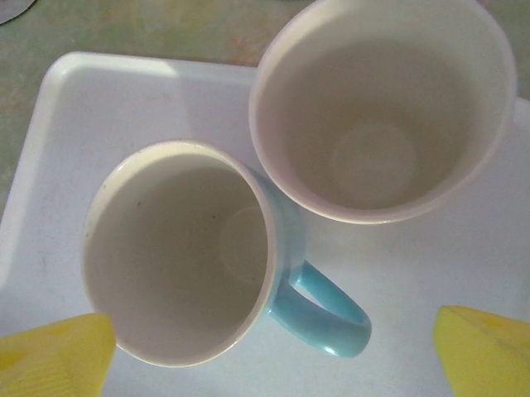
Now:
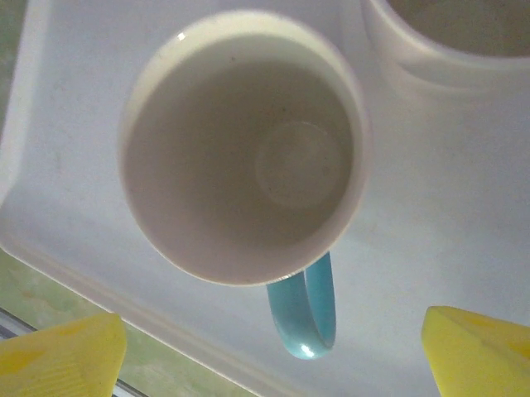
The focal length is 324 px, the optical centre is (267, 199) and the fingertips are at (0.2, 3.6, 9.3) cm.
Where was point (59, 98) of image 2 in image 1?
[48, 208]
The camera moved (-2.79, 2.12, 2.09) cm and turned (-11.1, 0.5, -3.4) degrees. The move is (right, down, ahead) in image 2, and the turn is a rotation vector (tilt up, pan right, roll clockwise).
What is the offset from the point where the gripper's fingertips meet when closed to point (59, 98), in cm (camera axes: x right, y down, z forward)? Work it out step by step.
Same point in image 1: (48, 208)
Lens distortion: small
Without the rotation = (48, 208) rotated by (11.1, -0.5, 3.4) degrees = (42, 131)
Shift in y = 131 - 98 = 33 px
Pixels from centre = 131 - 199 = -68 px
Depth = (focal length × move down - pixels from centre × move ahead) / shift = (324 × 2.12 - (-68) × 2.09) / 33 = (686.88 - (-142.12)) / 33 = 829 / 33 = 25.1 cm
Right of the camera ≈ -16.4 cm
Down from the camera ≈ -7.9 cm
From the fingertips = (right, down, depth) - fingertips = (-16.4, -7.9, 25.1) - (0.2, 3.6, 9.3) = (-16.6, -11.5, 15.8) cm
Between the fingers? no
